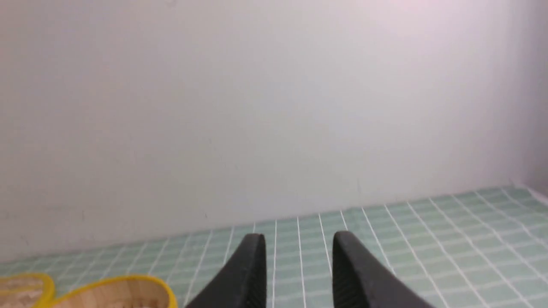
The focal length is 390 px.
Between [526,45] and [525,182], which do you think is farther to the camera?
[525,182]

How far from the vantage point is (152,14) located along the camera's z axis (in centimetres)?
72.5

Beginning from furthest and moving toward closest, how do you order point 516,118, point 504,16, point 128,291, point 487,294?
point 516,118
point 504,16
point 128,291
point 487,294

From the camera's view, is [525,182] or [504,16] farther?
[525,182]

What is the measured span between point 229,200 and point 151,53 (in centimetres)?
34.1

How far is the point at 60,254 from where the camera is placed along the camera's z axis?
2.903 feet

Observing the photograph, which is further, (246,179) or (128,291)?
(246,179)

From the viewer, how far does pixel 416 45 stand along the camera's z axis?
0.74 meters

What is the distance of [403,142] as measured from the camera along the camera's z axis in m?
0.80

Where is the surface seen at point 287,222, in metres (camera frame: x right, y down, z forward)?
(0.012, 0.134, 0.847)

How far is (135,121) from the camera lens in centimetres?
79.7

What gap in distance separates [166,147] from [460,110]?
1.983 feet

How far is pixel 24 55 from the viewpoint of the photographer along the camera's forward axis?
0.75 metres

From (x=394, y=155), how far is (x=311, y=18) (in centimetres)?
32.3

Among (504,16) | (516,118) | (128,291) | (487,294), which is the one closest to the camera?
(487,294)

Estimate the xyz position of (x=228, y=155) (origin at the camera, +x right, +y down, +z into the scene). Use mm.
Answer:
(-114, -11, 820)

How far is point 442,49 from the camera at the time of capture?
0.74 metres

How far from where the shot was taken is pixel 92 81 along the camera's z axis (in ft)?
2.52

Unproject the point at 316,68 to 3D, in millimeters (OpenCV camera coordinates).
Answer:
(67, -180, 756)

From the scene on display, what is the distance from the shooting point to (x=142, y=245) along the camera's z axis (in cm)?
86.1

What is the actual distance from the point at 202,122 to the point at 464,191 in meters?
0.57

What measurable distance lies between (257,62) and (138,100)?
0.25 m

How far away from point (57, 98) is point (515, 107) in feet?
3.01
